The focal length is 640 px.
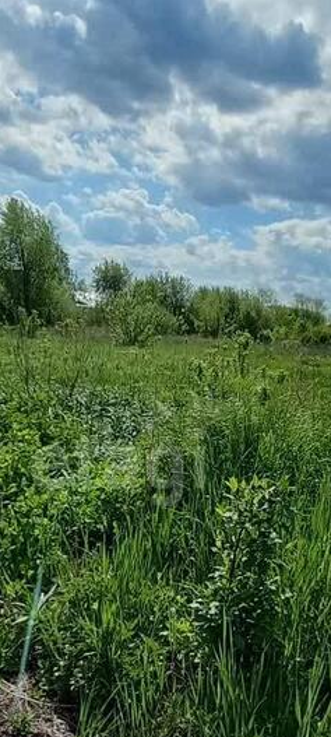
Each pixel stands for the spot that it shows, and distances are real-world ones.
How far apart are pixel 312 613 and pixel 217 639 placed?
0.42m

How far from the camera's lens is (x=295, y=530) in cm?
302

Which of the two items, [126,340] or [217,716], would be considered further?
[126,340]

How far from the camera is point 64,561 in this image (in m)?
2.89

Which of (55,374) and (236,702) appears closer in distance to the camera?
(236,702)

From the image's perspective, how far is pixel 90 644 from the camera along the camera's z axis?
7.68 feet

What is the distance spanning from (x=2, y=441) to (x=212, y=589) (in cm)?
264

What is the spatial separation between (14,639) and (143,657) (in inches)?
22.9

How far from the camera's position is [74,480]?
3.64m

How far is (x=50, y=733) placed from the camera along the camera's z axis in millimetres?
2099

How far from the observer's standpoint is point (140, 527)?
3.04m

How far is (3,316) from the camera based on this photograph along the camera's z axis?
3660 centimetres

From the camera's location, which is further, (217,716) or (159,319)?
(159,319)

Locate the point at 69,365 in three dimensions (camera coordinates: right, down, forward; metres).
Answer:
(-1.33, -0.02, 8.78)

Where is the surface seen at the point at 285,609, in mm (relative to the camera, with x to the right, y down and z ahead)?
(470, 937, 2416)

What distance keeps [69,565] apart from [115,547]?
27 centimetres

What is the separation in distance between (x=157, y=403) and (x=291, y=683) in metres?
3.94

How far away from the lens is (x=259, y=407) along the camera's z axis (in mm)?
5120

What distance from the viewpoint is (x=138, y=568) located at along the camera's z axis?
2793 millimetres

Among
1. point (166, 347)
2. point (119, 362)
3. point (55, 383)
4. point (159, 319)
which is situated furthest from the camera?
point (159, 319)

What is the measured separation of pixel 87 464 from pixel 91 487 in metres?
0.35

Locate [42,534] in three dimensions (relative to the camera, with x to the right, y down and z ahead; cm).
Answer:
(-61, 83, 308)

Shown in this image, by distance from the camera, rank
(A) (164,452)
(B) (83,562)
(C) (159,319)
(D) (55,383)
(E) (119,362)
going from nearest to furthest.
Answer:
(B) (83,562) → (A) (164,452) → (D) (55,383) → (E) (119,362) → (C) (159,319)
